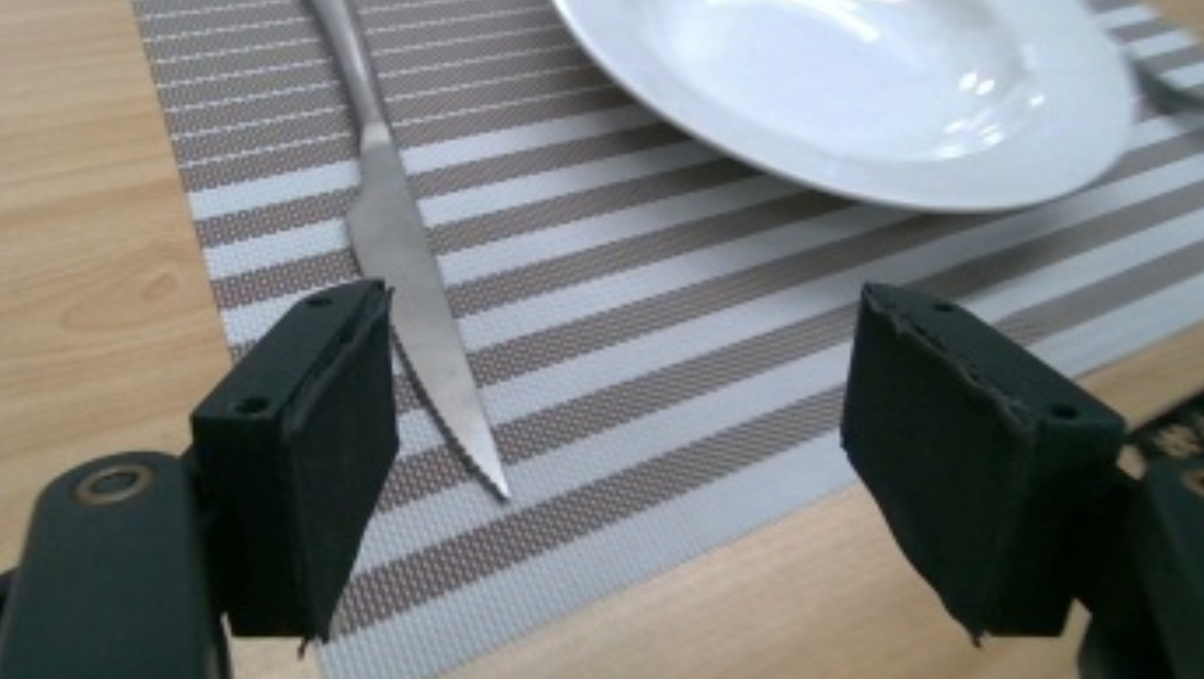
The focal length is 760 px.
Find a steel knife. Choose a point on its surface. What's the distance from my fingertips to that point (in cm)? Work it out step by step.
Where the fingertips would meet: at (607, 313), depth: about 10.8 cm
Steel knife: at (393, 225), depth: about 22.0 cm
Ahead = object depth - fingertip depth = 22.0 - 10.8 = 11.2 cm
Right of the fingertips: about -5.7 cm
Down from the fingertips: about -3.0 cm
Distance = sqrt(ahead^2 + right^2 + down^2) = sqrt(11.2^2 + (-5.7)^2 + (-3.0)^2) = 12.9 cm
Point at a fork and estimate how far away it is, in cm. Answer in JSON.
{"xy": [1170, 96], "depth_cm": 32.4}
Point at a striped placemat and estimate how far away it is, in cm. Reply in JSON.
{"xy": [670, 327], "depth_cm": 21.4}
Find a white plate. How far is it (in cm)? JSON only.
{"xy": [848, 50], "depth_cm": 29.9}
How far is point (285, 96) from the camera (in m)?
0.25
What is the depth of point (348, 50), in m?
0.26
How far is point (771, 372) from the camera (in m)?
0.21
